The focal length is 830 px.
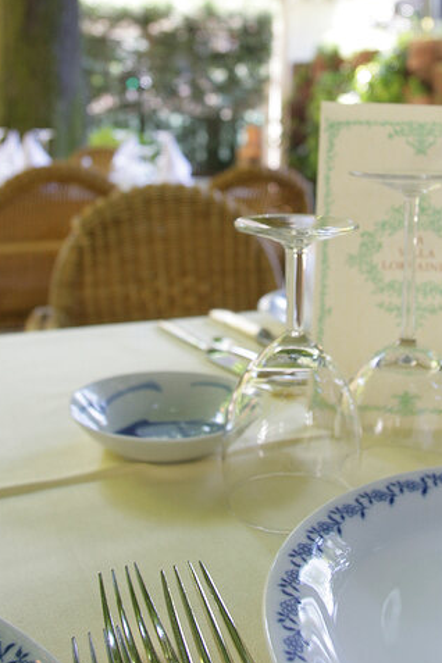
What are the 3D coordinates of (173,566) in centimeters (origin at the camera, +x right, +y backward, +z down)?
(-3, -64, 17)

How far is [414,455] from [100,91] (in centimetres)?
1023

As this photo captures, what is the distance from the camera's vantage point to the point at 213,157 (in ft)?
35.2

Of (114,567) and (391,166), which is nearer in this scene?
(114,567)

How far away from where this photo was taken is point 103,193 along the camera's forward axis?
2.55 m

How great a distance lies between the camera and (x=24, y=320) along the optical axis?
2878 millimetres

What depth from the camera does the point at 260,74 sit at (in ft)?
35.1

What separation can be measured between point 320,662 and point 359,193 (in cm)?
53

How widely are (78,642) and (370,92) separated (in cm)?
766

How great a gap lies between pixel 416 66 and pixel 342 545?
23.0ft

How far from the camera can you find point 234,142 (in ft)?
35.4

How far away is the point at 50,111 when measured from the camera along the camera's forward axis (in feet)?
12.9

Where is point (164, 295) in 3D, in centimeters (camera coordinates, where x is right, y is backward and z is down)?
(-11, -165, -8)

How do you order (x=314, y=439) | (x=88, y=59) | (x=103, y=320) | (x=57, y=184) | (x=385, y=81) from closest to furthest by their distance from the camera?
(x=314, y=439) → (x=103, y=320) → (x=57, y=184) → (x=385, y=81) → (x=88, y=59)

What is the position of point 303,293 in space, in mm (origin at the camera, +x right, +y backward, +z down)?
(86, -863, -41)

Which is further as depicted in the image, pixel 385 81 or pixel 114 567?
pixel 385 81

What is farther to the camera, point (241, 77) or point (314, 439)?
point (241, 77)

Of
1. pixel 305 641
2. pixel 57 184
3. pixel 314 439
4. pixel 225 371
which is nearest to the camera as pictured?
pixel 305 641

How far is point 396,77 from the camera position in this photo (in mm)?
7279

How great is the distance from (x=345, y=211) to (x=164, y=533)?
0.37 metres

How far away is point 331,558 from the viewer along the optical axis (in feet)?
1.74

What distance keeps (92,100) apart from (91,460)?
10.3 meters

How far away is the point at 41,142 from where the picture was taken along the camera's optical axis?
3886mm
